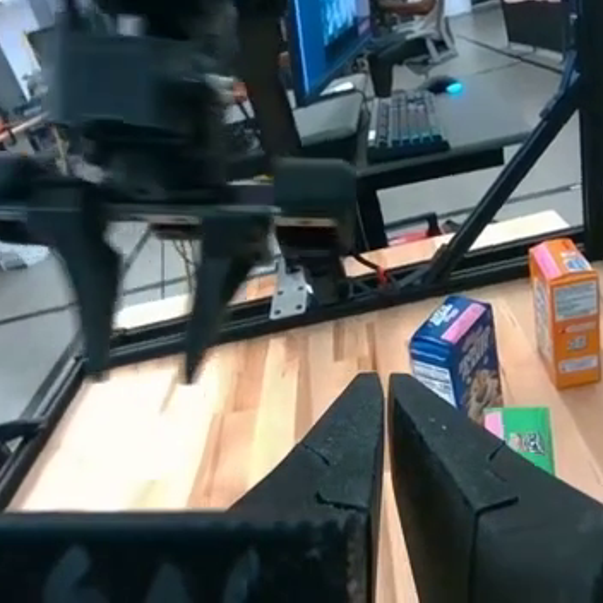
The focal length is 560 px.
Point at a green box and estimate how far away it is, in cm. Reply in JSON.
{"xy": [518, 423], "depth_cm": 35.0}
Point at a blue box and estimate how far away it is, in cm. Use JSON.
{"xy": [453, 345], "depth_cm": 44.2}
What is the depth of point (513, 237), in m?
0.810
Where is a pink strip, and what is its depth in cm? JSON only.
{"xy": [475, 310], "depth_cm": 47.0}
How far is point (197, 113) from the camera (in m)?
0.223
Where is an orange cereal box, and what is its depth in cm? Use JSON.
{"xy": [562, 274], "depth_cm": 48.4}
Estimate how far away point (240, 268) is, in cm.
26.7
